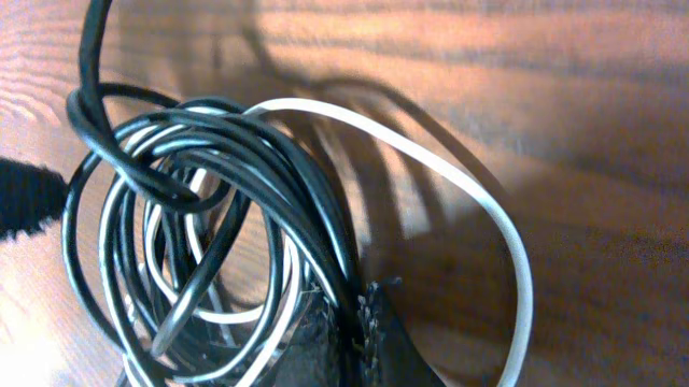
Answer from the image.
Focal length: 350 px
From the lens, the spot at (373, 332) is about 7.4 centimeters away.
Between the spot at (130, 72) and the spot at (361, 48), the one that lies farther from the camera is the spot at (130, 72).
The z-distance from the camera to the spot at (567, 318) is 7.0 centimeters.
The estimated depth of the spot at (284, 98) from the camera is 11.4 centimeters.
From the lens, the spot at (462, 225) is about 8.2 centimeters away.
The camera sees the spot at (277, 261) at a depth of 10.1 centimeters.
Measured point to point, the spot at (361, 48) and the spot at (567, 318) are 8.1 centimeters apart.
